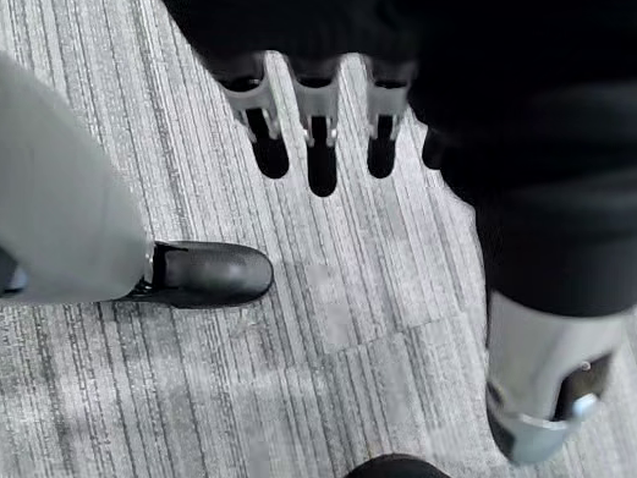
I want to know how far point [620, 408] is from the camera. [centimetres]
I'd say 46.5 cm.

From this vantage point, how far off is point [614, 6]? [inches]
1.4 in or so.

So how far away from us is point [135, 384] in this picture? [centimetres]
That's 36.9 cm.

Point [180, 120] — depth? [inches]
Looks like 16.8 in.

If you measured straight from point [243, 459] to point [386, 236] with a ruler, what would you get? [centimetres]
Somewhere around 28.6 cm.

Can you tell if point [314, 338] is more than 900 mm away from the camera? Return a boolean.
false

